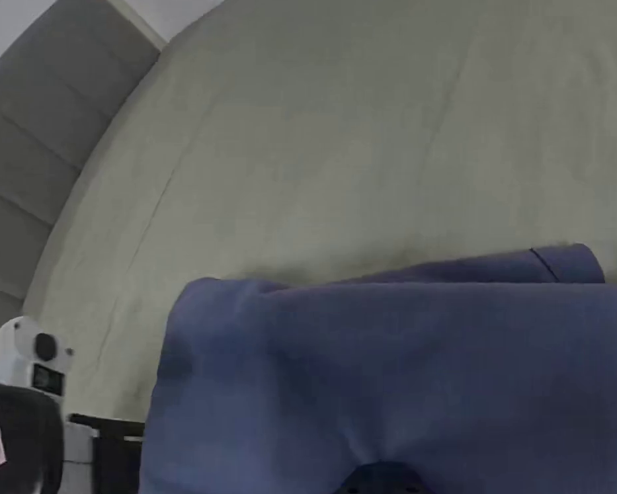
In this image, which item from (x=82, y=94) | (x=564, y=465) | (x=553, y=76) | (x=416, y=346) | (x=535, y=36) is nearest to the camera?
(x=564, y=465)

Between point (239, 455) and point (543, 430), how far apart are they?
113 millimetres

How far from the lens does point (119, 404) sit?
0.242 meters

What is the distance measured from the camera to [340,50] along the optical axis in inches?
11.81

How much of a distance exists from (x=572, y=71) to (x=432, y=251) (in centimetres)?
13.6

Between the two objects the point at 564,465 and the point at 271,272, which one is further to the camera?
the point at 271,272

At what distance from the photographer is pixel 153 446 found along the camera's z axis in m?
0.155

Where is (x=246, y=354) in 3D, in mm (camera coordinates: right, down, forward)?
(-27, 43, 151)

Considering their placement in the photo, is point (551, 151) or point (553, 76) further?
point (553, 76)

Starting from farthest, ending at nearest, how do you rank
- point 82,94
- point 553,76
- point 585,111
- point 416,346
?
point 82,94, point 553,76, point 585,111, point 416,346

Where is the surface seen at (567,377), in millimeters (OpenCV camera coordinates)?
(77, 37, 88)

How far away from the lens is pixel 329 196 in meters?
0.208

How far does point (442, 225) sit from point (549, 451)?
104 mm

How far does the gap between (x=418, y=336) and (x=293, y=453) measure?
2.48 inches

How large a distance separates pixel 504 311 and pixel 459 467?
0.052m

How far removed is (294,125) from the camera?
269 mm

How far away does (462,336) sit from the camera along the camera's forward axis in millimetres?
110

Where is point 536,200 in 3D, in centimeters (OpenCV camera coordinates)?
(9.4, -2.3, 13.7)

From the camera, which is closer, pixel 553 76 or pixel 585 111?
pixel 585 111

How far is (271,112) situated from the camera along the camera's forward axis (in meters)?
0.302

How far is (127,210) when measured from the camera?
0.396 metres

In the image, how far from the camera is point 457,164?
0.170 meters

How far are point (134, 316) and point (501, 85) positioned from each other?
11.72 inches
